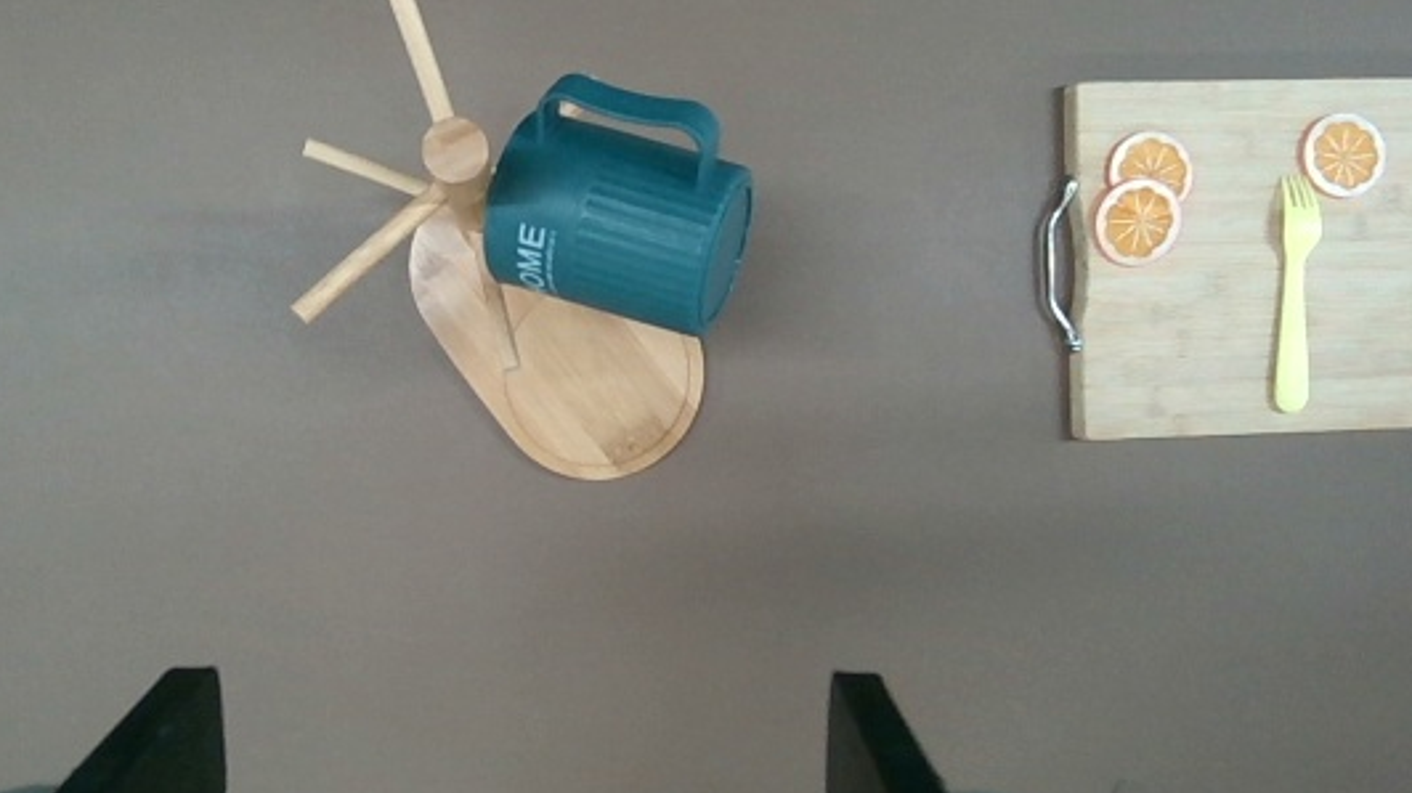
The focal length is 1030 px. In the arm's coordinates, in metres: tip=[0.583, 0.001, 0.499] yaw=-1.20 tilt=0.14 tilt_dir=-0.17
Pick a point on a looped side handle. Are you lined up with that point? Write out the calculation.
Looped side handle: pixel (648, 107)
Going straight down, the gripper lands at: (520, 467)
Offset right in the image ≈ 0.055 m
Offset up in the image ≈ 0.164 m
Image right, in the arm's axes = (cos(yaw), sin(yaw)) = (cos(-1.20), sin(-1.20)) = (0.362, -0.932)
Image up, in the arm's axes = (-sin(yaw), cos(yaw)) = (0.932, 0.362)
Move = offset right * image right + offset up * image up = 0.055 * (0.362, -0.932) + 0.164 * (0.932, 0.362) = (0.173, 0.008) m
Target = tip + move = (0.583, 0.001) + (0.173, 0.008) = (0.756, 0.009) m
Length of the move = sqrt(0.173^2 + 0.008^2) = 0.173 m
Lined up (within 0.02 m)? 0.173 >= 0.02, so no
